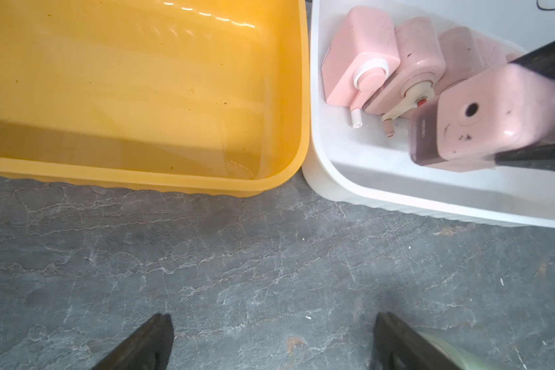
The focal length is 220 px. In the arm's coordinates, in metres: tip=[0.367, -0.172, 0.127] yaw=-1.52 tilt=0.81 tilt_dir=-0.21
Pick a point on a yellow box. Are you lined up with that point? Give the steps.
Yellow box: pixel (135, 94)
Where the gripper would land, going straight down: (239, 294)
Gap right in the picture ≈ -0.116 m
Gap up in the picture ≈ 0.185 m
Picture right, in the arm's axes = (cos(yaw), sin(yaw)) = (cos(-1.52), sin(-1.52)) = (0.051, -0.999)
Picture up, in the arm's axes = (-sin(yaw), cos(yaw)) = (0.999, 0.051)
Move = gap right · picture right + gap up · picture up = -0.116 · (0.051, -0.999) + 0.185 · (0.999, 0.051) = (0.179, 0.125) m
Goal = tip + move = (0.367, -0.172) + (0.179, 0.125) = (0.546, -0.047) m
Distance to move = √(0.179² + 0.125²) = 0.218 m
Lined up (within 0.02 m)? 0.218 ≥ 0.02, so no
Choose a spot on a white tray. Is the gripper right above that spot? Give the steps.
White tray: pixel (360, 168)
Where the gripper would land, going straight down: (239, 294)
Gap right in the picture ≈ 0.144 m
Gap up in the picture ≈ 0.135 m
Picture right, in the arm's axes = (cos(yaw), sin(yaw)) = (cos(-1.52), sin(-1.52)) = (0.051, -0.999)
Picture up, in the arm's axes = (-sin(yaw), cos(yaw)) = (0.999, 0.051)
Move = gap right · picture right + gap up · picture up = 0.144 · (0.051, -0.999) + 0.135 · (0.999, 0.051) = (0.142, -0.137) m
Goal = tip + move = (0.367, -0.172) + (0.142, -0.137) = (0.509, -0.309) m
Distance to move = √(0.142² + (-0.137)²) = 0.197 m
Lined up (within 0.02 m)? 0.197 ≥ 0.02, so no
